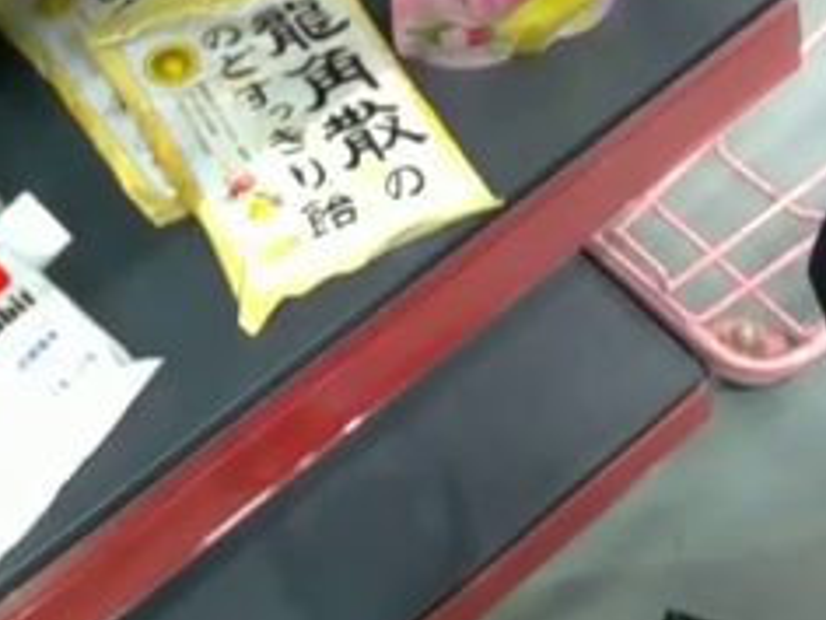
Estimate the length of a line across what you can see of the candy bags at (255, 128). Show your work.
Actual span ≈ 12.4 cm
Endpoints: (168, 177), (392, 53)
Span in the image = √((392 − 168)² + (177 − 53)²) = 256 px
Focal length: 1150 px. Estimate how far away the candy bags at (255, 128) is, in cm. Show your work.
Depth = focal length × actual span ÷ span in the image = 1150 × 12.4 ÷ 256 = 55.7 cm
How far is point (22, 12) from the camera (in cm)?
59.2
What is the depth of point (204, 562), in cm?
86.1
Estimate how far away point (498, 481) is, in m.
0.876
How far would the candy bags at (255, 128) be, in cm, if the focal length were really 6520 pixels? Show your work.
Depth = focal length × actual span ÷ span in the image = 6520 × 12.4 ÷ 256 = 315.8 cm
